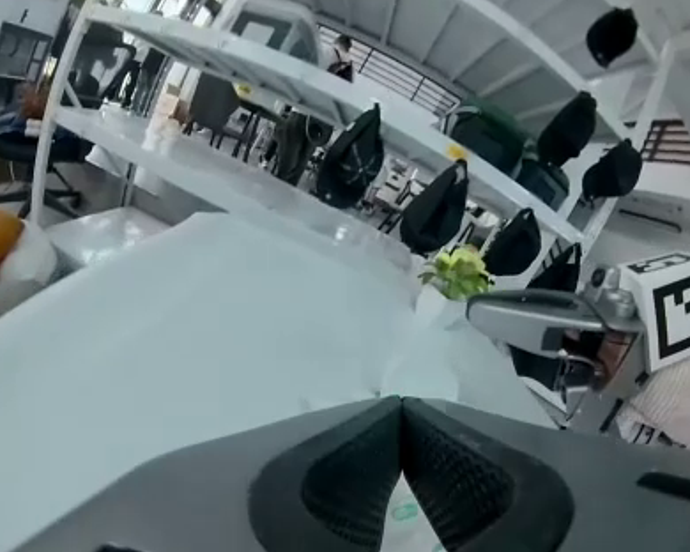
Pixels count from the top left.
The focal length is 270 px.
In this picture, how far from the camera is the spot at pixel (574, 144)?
51.8 centimeters
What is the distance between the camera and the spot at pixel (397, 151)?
99.0 centimeters
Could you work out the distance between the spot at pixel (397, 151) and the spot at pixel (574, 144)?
64.3 centimeters
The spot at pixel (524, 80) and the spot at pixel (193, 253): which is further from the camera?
the spot at pixel (524, 80)
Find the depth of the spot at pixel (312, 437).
7.5 centimeters
